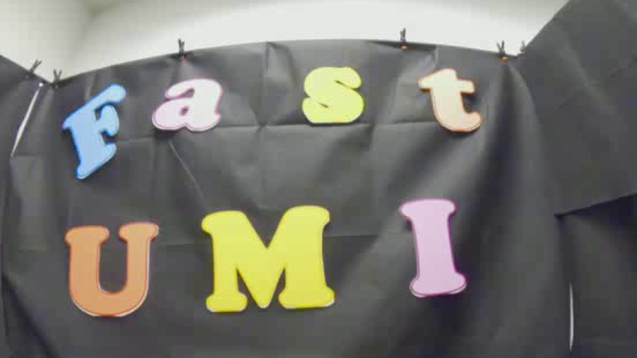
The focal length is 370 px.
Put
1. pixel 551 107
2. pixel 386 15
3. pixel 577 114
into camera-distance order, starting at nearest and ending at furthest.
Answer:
1. pixel 577 114
2. pixel 551 107
3. pixel 386 15

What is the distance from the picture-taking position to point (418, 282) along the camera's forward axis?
952mm

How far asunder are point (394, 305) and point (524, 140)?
29.01 inches

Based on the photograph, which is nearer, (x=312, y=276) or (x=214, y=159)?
(x=312, y=276)

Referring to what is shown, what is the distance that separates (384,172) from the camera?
3.597 ft

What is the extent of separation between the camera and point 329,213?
104.9 centimetres

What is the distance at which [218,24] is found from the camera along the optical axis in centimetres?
136.1

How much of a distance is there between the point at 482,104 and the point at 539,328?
0.847 metres

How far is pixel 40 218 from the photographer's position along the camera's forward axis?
0.975m

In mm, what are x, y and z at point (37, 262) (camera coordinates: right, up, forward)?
(-918, -224, 916)

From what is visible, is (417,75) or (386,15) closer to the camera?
(417,75)

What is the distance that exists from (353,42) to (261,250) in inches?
35.66

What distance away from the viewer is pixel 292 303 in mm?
943

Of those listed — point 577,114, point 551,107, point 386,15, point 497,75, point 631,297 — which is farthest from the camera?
point 386,15

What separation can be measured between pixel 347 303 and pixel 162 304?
20.81 inches

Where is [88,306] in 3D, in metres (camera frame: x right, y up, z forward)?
(-0.709, -0.380, 0.900)

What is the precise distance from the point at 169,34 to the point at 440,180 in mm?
1258

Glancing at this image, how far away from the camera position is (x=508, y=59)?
4.056 feet

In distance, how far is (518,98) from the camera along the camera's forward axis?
1.149 m

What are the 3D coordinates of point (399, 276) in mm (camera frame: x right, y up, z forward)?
(222, -301, 963)

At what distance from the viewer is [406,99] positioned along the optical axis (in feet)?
3.906

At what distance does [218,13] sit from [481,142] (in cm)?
119.6

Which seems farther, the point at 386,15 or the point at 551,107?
the point at 386,15
